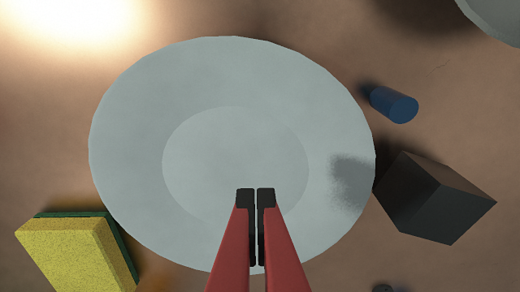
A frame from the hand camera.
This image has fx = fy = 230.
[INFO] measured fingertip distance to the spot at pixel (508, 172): 22.8 cm
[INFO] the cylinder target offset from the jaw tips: 8.3 cm to the right, 3.7 cm up, 4.2 cm forward
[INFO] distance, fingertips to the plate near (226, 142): 7.6 cm
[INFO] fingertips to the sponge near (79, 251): 19.7 cm
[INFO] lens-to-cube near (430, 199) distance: 14.8 cm
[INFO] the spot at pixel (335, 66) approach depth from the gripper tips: 7.2 cm
